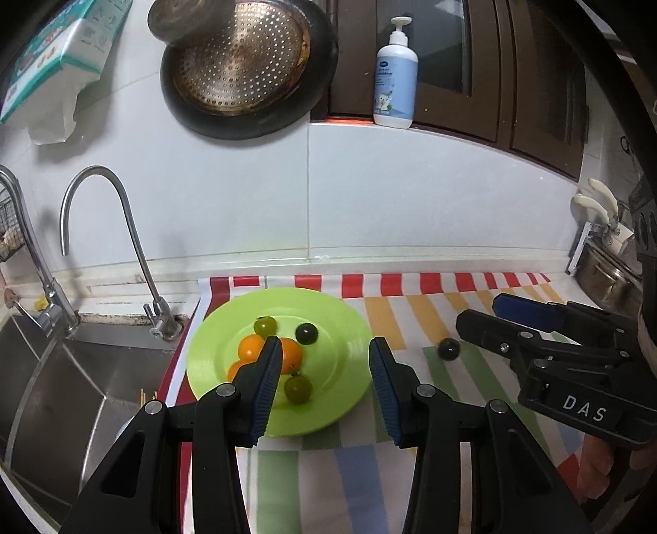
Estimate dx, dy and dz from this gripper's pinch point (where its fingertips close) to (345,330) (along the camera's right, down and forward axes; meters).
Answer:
(0.025, 0.028, 0.174)

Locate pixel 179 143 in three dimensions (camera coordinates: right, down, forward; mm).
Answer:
(-197, -182, 263)

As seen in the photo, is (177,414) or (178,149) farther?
(178,149)

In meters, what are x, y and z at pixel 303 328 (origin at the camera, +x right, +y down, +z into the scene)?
(-0.025, 0.057, 0.289)

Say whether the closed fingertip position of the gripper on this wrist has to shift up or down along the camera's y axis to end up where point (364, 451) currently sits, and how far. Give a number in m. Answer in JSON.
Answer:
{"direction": "down", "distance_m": 0.123}

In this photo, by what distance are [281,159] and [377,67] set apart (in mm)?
196

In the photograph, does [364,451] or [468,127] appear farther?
[468,127]

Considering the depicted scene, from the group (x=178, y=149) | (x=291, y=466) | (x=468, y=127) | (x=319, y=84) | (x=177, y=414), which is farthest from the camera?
(x=468, y=127)

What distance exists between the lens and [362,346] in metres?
0.28

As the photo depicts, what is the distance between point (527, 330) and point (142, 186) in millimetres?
448

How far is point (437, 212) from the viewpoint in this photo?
1.202 ft

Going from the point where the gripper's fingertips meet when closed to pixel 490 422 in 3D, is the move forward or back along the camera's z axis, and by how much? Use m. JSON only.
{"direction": "back", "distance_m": 0.077}

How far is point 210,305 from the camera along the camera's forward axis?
0.36 metres

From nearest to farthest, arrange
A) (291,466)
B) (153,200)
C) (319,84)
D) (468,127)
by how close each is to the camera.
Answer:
(291,466), (319,84), (153,200), (468,127)

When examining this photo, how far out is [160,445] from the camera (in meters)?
0.05

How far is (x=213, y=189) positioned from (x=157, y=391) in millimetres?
281

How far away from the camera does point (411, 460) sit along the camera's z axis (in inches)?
6.99

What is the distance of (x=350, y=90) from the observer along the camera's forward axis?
30.6 cm

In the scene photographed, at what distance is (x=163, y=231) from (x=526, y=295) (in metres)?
0.66

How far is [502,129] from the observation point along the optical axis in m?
0.34

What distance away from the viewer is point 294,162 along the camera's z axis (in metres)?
0.30

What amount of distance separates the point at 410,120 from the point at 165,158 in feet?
1.15

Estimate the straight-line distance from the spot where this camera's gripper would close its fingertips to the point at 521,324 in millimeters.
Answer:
136

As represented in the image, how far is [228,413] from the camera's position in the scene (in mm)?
68

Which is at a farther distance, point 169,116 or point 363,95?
point 363,95

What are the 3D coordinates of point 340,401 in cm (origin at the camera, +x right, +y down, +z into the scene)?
(1.4, 11.8, 22.2)

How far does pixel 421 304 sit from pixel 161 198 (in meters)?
0.42
